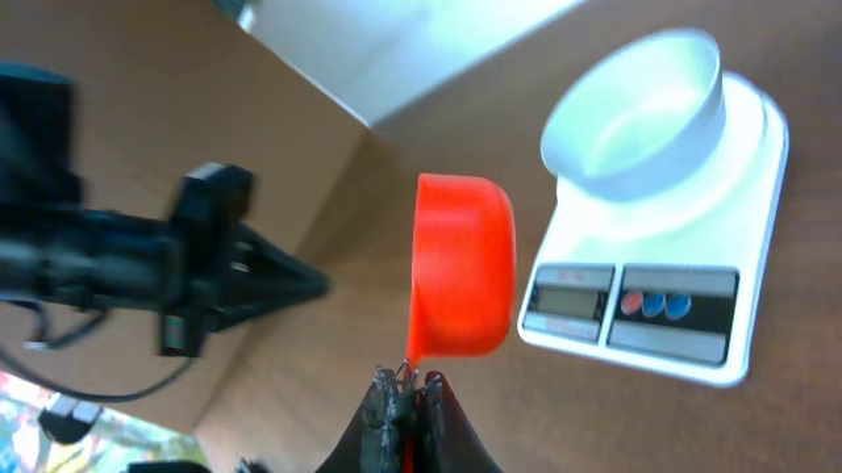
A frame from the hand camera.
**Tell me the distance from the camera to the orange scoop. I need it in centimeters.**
About 10.3 cm.

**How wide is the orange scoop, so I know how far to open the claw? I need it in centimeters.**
About 2.6 cm.

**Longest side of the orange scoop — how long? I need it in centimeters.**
About 4.6 cm.

